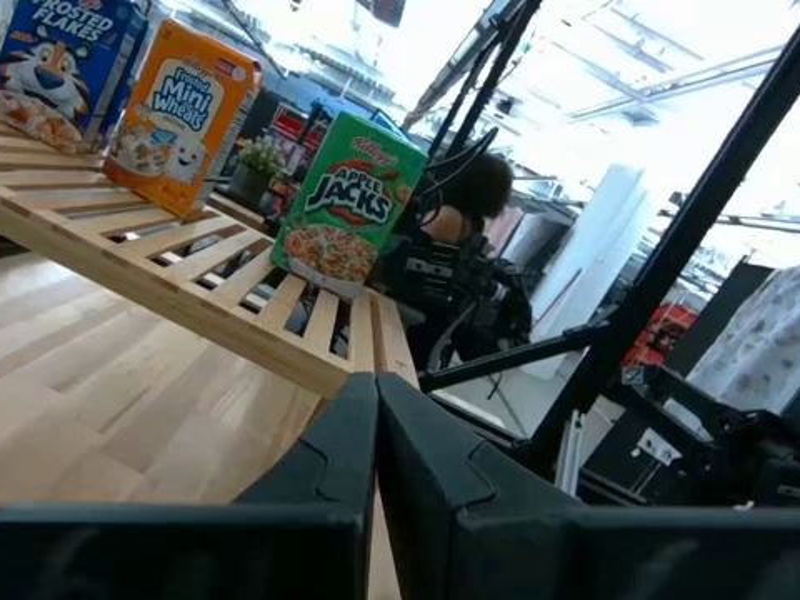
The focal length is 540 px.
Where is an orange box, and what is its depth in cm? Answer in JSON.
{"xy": [199, 84], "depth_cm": 38.5}
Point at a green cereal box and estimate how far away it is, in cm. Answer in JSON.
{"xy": [365, 169], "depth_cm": 39.1}
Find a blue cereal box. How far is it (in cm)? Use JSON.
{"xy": [57, 94], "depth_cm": 40.3}
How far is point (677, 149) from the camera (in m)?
4.497
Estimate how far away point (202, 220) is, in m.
0.461
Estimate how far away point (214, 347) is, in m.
0.657
